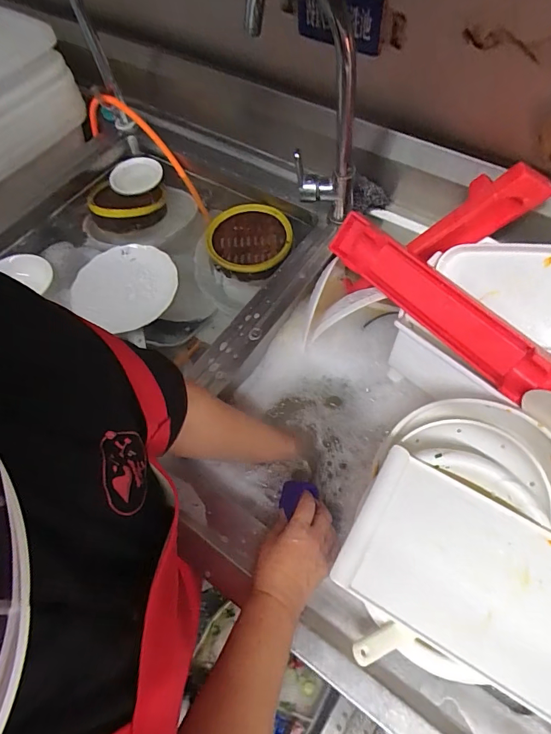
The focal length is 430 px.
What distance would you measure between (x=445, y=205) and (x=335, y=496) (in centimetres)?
50.4

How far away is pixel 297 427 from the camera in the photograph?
667mm

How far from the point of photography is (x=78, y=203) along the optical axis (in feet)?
2.972

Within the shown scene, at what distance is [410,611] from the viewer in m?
0.461

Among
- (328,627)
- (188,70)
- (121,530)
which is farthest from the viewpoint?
(188,70)

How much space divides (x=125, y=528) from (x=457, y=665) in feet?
1.227

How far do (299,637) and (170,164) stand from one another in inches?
35.67

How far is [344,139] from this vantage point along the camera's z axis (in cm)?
74.3

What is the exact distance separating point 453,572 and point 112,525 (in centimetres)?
38.2

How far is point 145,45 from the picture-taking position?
85.0cm

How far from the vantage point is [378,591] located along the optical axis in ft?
1.535

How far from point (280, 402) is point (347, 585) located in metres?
0.298

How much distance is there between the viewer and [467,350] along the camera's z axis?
59.8 cm

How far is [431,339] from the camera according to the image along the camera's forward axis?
2.032ft

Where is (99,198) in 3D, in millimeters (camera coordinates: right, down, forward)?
(-371, -356, 908)

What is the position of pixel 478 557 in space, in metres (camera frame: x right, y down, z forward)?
(0.230, 0.216, 0.487)

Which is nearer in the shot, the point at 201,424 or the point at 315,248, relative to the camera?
the point at 201,424

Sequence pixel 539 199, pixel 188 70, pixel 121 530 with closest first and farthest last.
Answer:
pixel 121 530
pixel 539 199
pixel 188 70

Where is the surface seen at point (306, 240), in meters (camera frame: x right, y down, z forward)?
(0.055, -0.225, 0.764)

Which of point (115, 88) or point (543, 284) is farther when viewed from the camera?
point (115, 88)

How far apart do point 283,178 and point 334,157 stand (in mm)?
109

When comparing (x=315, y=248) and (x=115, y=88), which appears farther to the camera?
(x=115, y=88)

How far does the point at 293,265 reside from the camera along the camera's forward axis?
739 millimetres
